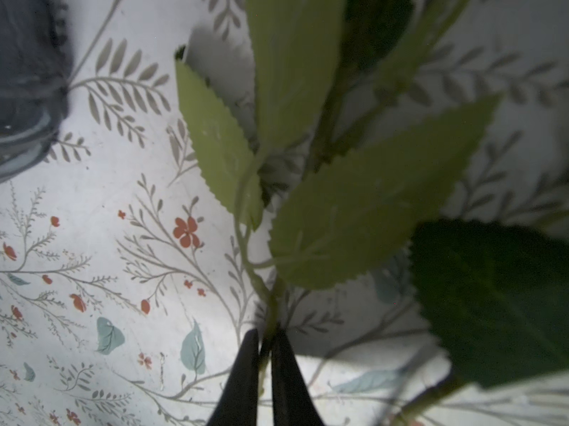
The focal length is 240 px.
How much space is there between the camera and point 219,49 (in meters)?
0.067

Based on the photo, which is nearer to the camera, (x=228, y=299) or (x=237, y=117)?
(x=237, y=117)

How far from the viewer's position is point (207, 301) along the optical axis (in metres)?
0.100

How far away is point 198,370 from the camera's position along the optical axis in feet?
0.383

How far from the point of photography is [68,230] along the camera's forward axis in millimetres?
111

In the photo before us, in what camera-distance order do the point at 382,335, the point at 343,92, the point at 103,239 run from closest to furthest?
the point at 343,92, the point at 382,335, the point at 103,239

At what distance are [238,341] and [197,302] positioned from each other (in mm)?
24

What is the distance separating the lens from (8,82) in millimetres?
67

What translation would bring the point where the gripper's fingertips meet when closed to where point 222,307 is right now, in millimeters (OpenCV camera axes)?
(-18, -12, 4)

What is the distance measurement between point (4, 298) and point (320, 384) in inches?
8.65

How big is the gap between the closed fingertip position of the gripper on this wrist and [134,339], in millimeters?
80

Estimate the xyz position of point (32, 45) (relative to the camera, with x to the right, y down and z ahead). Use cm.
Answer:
(-8.1, -5.1, 6.9)

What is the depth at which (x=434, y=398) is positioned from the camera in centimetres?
7.6

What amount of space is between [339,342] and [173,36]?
0.109 m

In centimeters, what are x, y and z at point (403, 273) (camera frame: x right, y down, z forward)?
(3.5, 1.7, 7.4)

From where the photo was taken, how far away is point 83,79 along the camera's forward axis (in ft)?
0.267

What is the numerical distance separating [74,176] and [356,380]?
0.459 feet

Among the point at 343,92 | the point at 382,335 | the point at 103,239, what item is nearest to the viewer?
the point at 343,92

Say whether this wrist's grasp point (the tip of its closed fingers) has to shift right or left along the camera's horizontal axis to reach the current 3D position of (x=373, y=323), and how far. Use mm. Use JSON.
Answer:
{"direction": "right", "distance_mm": 38}

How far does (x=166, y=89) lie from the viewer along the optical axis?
0.245 feet

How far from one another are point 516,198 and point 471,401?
0.205 ft

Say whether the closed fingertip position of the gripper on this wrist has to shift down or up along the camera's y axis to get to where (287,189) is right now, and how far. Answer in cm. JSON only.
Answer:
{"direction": "up", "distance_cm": 5.5}

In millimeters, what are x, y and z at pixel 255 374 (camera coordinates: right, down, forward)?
(-9, 45, 71)

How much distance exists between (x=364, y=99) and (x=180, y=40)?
0.056m

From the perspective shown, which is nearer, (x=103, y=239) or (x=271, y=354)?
(x=271, y=354)

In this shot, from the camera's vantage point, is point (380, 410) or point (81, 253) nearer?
point (380, 410)

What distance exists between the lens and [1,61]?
0.210 feet
